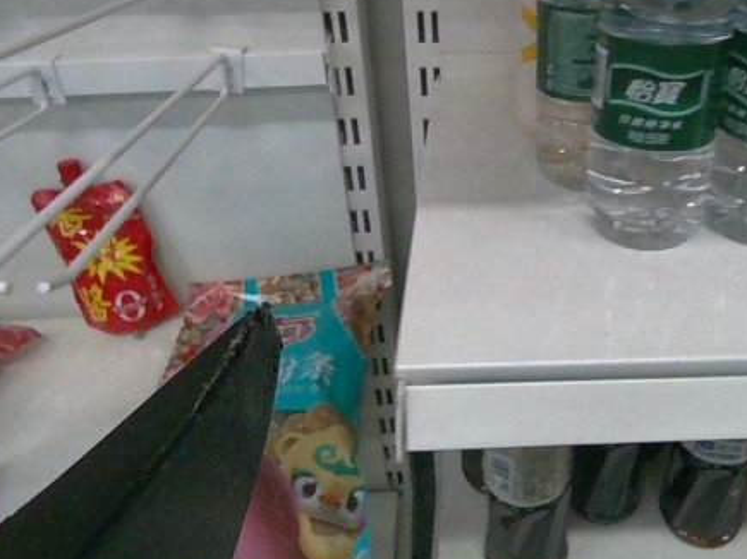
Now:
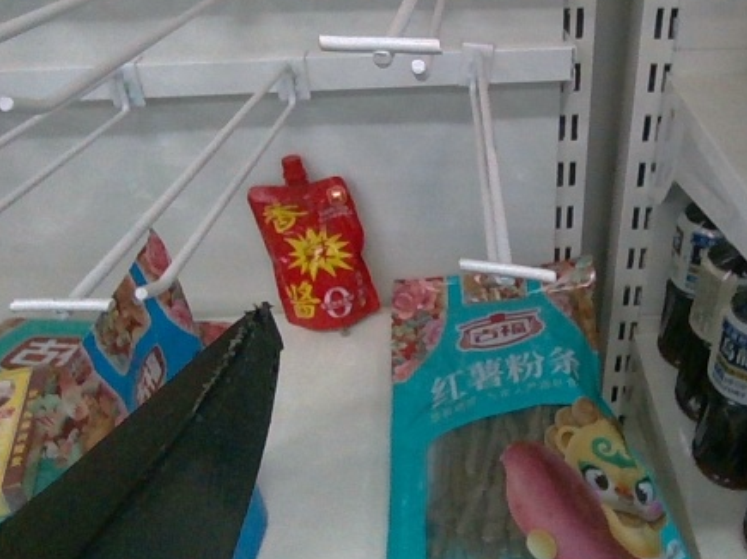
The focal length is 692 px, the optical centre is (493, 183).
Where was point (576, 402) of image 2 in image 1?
[312, 407]
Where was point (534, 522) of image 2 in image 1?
hidden
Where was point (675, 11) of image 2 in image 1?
[435, 14]
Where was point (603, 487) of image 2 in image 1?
[308, 495]
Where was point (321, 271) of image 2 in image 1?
[111, 275]
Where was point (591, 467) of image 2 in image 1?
[305, 474]
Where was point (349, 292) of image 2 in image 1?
[141, 295]
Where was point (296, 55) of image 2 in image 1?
[45, 60]
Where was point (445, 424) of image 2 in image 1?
hidden
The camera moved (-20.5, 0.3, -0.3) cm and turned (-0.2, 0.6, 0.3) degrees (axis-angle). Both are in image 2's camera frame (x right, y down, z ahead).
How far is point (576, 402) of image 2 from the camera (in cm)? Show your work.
Same point in image 1: (312, 407)
Lens distortion: small
Without the rotation = (312, 407) rotated by (0.2, -0.6, -0.3) degrees = (306, 406)
Shift in x = 306 − 576 = -270 px
Pixels from centre = 306 − 493 = -187 px
Depth = (focal length × move right − pixels from centre × move ahead) ÷ shift = (692 × (-20.5) − (-187) × (-0.3)) ÷ (-270) = (-14186 − 56.1) ÷ (-270) = -14242.1 ÷ (-270) = 52.7 cm
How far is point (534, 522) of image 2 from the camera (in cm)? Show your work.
Same point in image 1: hidden, so can't triangulate
Estimated depth ≈ 44.3 cm
